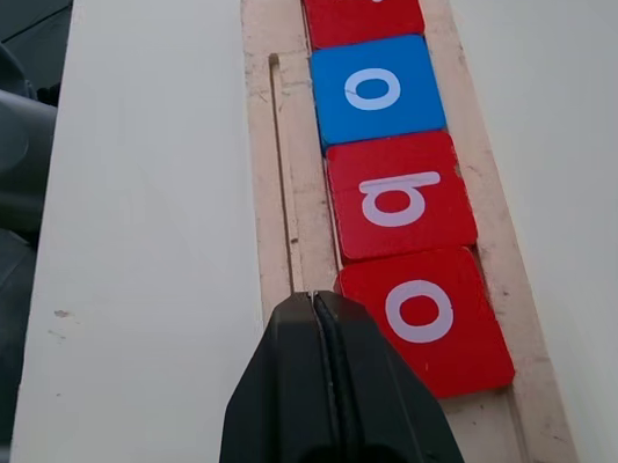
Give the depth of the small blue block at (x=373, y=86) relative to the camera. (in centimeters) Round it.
I'd say 12 cm.
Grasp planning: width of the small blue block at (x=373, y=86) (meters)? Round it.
Somewhere near 0.03 m.
